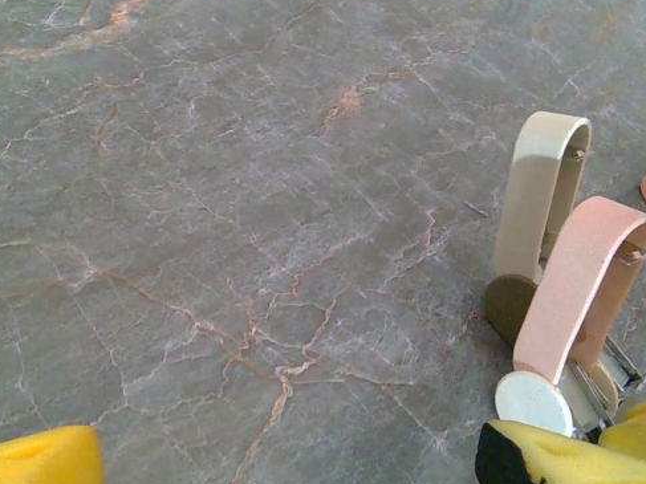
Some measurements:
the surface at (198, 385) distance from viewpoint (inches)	5.7
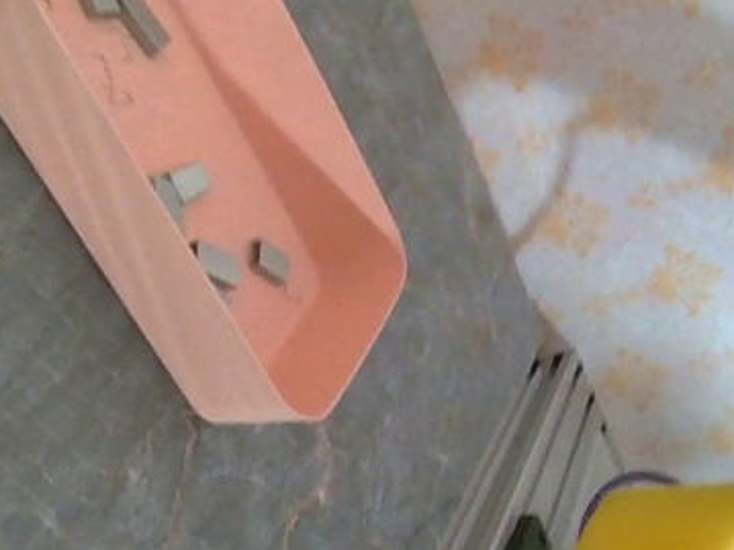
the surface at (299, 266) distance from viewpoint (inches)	14.3
